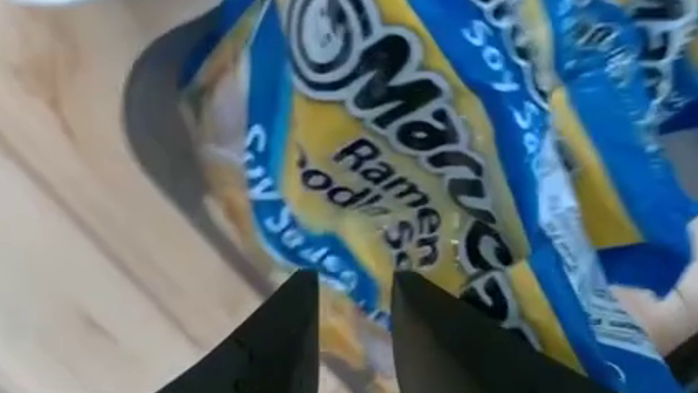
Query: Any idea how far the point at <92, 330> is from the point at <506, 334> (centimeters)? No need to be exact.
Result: Best guess: 20 cm.
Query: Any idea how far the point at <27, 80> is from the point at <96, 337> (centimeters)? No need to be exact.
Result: Best guess: 11 cm.
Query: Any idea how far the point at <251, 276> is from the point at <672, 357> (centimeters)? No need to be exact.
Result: Best guess: 23 cm.
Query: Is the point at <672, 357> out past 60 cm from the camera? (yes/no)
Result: No.
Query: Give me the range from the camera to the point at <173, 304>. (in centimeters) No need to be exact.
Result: About 22 cm.
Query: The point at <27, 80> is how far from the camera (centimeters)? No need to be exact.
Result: 19 cm from the camera.
